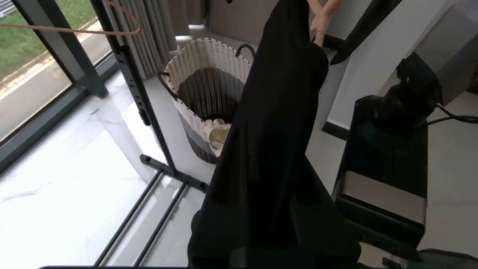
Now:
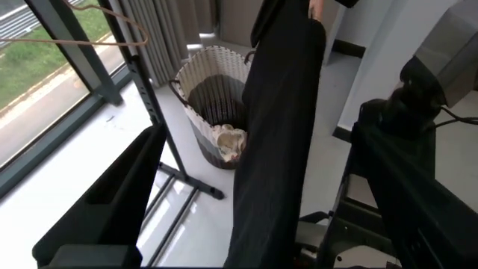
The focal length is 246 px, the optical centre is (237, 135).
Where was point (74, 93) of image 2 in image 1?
[54, 84]
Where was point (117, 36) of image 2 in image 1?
[104, 24]
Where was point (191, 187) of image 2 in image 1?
[180, 183]
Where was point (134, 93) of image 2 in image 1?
[121, 84]
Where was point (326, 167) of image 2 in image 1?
[316, 162]
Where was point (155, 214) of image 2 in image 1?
[142, 211]
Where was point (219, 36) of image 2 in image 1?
[209, 28]
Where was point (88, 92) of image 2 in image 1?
[70, 83]
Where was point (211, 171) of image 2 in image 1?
[201, 166]
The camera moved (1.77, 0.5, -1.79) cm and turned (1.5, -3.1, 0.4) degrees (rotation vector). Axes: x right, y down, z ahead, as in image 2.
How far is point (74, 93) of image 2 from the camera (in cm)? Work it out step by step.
Same point in image 1: (54, 84)
Lens distortion: small
With the camera's turn undone = (54, 84) rotated by (-1.5, 3.1, -0.4) degrees = (74, 94)
Parallax in y = 94 − 93 = 1 px, too small to triangulate
Estimated depth ≈ 137.8 cm
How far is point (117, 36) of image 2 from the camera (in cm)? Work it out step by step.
Same point in image 1: (104, 24)
Lens distortion: small
With the camera's turn undone = (104, 24) rotated by (-1.5, 3.1, -0.4) degrees = (121, 35)
Parallax in x = 121 − 117 = 4 px, too small to triangulate
Estimated depth ≈ 56.2 cm
